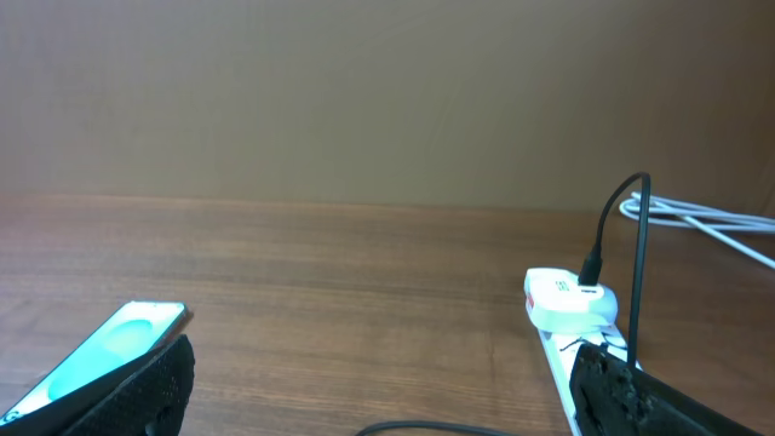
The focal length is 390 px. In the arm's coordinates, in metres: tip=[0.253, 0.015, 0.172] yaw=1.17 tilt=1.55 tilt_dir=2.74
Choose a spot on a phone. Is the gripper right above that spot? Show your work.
Phone: pixel (103, 357)
Going straight down, the gripper lands: below the picture
Error right in the picture ≈ -0.241 m
Error up in the picture ≈ 0.175 m
Picture right, in the arm's axes = (cos(yaw), sin(yaw)) = (cos(1.17), sin(1.17)) = (0.390, 0.921)
Picture up, in the arm's axes = (-sin(yaw), cos(yaw)) = (-0.921, 0.390)
Move = error right · picture right + error up · picture up = -0.241 · (0.390, 0.921) + 0.175 · (-0.921, 0.390) = (-0.255, -0.154) m
Target = tip + move = (0.253, 0.015) + (-0.255, -0.154) = (-0.002, -0.139) m
Distance to move = √((-0.255)² + (-0.154)²) = 0.298 m
Lined up (within 0.02 m)? 0.298 ≥ 0.02, so no
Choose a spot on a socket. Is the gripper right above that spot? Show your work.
Socket: pixel (574, 303)
Going straight down, the gripper lands: below the picture
Error right in the picture ≈ 0.155 m
Error up in the picture ≈ 0.191 m
Picture right, in the arm's axes = (cos(yaw), sin(yaw)) = (cos(1.17), sin(1.17)) = (0.390, 0.921)
Picture up, in the arm's axes = (-sin(yaw), cos(yaw)) = (-0.921, 0.390)
Move = error right · picture right + error up · picture up = 0.155 · (0.390, 0.921) + 0.191 · (-0.921, 0.390) = (-0.115, 0.217) m
Target = tip + move = (0.253, 0.015) + (-0.115, 0.217) = (0.138, 0.232) m
Distance to move = √((-0.115)² + 0.217²) = 0.246 m
Lined up (within 0.02 m)? 0.246 ≥ 0.02, so no
